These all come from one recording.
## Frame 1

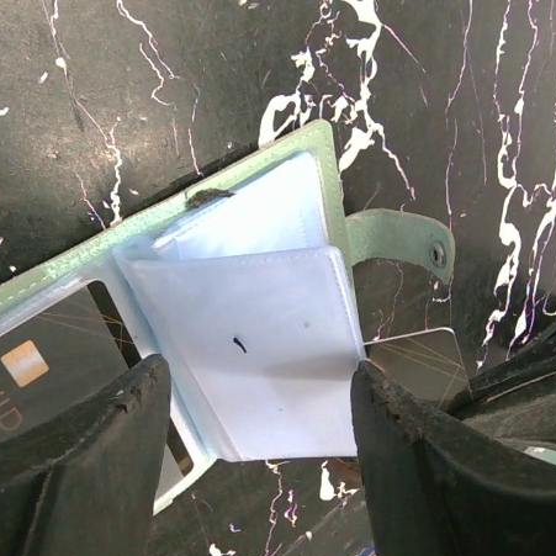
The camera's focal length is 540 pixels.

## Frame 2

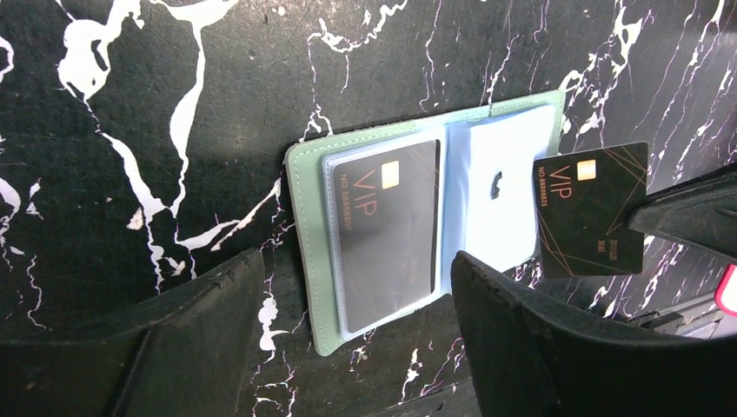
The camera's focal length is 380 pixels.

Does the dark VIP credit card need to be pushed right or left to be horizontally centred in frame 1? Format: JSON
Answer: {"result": "right"}
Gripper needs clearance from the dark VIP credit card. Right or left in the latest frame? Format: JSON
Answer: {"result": "left"}
